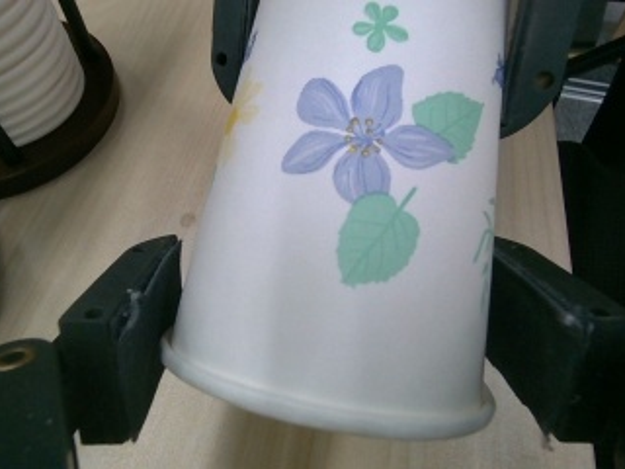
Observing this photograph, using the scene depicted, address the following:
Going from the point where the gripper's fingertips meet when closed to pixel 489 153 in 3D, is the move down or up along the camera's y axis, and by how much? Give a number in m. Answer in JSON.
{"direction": "up", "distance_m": 0.019}

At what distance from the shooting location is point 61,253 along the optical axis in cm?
15.2

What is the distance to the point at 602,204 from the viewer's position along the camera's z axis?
0.250 meters

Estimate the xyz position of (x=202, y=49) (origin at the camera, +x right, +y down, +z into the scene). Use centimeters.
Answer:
(-5.8, -9.7, 21.8)

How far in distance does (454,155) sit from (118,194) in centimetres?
14.5

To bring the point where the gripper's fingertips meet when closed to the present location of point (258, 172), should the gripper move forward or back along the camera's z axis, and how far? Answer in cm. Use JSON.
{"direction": "back", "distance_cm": 5.0}

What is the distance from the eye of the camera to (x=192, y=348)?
6.1 cm

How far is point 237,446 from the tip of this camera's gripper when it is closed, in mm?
65

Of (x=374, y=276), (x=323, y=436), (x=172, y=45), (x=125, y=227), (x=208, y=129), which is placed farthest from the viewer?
(x=172, y=45)

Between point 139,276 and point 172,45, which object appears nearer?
point 139,276

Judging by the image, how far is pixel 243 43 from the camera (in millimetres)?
97

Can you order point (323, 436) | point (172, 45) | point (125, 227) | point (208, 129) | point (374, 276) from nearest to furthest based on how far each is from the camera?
1. point (374, 276)
2. point (323, 436)
3. point (125, 227)
4. point (208, 129)
5. point (172, 45)

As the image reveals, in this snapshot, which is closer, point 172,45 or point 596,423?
point 596,423

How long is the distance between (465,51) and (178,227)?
0.127 metres

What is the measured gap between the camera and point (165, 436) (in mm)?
126

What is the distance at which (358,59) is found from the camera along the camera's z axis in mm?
61

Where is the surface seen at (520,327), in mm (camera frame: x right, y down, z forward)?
(34, 15, 73)

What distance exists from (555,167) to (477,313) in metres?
0.167

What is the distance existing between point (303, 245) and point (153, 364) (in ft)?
0.119

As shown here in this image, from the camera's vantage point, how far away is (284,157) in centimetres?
6.1

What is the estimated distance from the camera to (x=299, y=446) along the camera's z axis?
12.8 centimetres

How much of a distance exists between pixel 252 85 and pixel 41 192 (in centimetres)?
13.9

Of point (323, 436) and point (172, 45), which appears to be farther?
point (172, 45)

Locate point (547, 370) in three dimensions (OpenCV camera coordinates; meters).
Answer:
(0.036, 0.021, 0.067)

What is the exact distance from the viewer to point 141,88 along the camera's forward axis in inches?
7.83

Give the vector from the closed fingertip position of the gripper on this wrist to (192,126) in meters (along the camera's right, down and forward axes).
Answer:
(-0.057, -0.056, 0.077)

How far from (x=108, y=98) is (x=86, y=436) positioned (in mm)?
158
